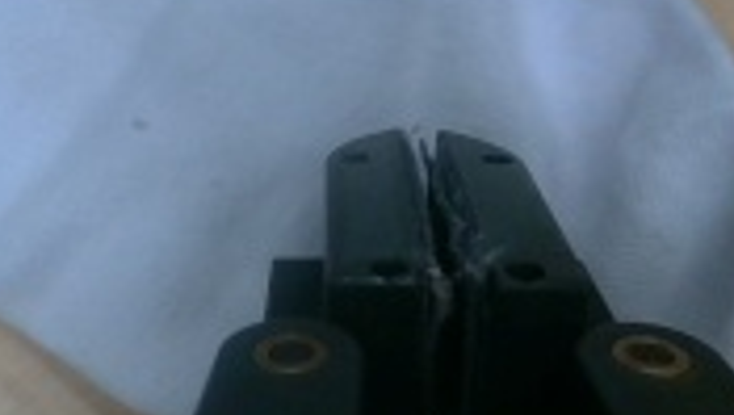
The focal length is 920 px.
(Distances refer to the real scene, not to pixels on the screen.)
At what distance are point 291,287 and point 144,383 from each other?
3.3 cm

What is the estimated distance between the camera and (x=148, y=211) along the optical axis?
11.0cm

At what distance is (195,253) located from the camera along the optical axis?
0.363 ft

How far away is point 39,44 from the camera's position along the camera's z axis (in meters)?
0.109

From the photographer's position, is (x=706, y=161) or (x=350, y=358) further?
(x=706, y=161)

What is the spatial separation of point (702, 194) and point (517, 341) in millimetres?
37

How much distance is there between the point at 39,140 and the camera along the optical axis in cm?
10.8

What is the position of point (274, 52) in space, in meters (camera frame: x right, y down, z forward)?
(-0.012, -0.020, 0.116)

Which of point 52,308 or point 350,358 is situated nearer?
point 350,358

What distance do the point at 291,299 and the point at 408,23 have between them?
37mm

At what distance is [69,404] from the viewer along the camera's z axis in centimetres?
10.5

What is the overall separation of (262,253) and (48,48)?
38mm

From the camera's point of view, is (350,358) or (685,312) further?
(685,312)

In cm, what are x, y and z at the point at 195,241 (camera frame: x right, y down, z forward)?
(-2.1, 0.4, 11.1)

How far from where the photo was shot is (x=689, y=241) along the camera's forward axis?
0.101 meters

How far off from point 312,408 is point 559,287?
0.077 feet

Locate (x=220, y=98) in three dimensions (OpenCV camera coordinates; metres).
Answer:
(-0.018, -0.014, 0.113)

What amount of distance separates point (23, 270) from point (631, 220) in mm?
69

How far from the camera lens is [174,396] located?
0.107 metres

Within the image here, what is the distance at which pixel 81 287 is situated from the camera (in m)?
0.107

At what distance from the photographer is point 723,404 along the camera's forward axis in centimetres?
6.7
